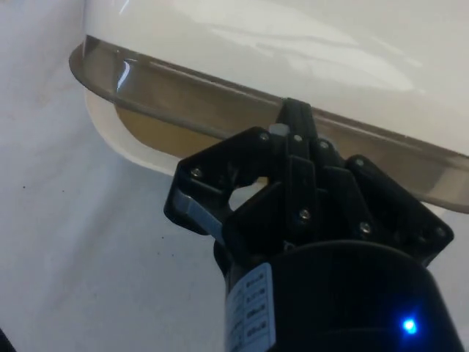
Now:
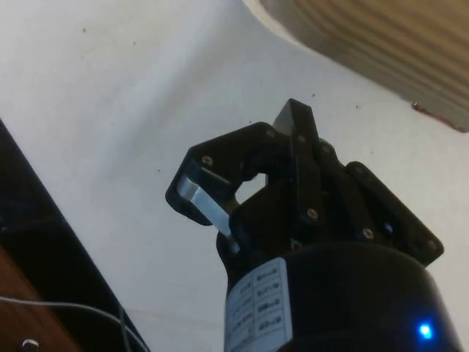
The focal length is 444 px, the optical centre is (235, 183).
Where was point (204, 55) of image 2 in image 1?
[120, 193]
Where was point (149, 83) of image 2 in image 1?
[81, 221]
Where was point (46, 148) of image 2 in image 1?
[1, 290]
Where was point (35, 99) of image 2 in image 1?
out of view
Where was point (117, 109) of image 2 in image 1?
[58, 246]
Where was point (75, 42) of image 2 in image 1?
[21, 198]
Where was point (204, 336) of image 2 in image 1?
out of view
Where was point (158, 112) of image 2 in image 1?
[91, 243]
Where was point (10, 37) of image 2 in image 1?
out of view
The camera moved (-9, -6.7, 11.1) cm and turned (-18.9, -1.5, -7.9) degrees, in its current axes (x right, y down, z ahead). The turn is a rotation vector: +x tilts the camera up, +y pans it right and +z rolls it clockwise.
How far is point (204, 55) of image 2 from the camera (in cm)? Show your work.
Same point in image 1: (120, 193)
Lens distortion: small
Corrected for the turn = (120, 193) rotated by (18.9, 1.5, 7.9) degrees = (137, 27)
Shift in x = 137 - 204 = -67 px
Pixels from centre = 137 - 235 = -98 px
Depth = (focal length × move right - pixels from centre × move ahead) / shift = (444 × (-9) - (-98) × 11.1) / (-67) = (-3996 - (-1087.8)) / (-67) = -2908.2 / (-67) = 43.4 cm
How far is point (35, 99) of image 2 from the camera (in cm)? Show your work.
Same point in image 1: out of view, so can't triangulate
Depth ≈ 50.3 cm
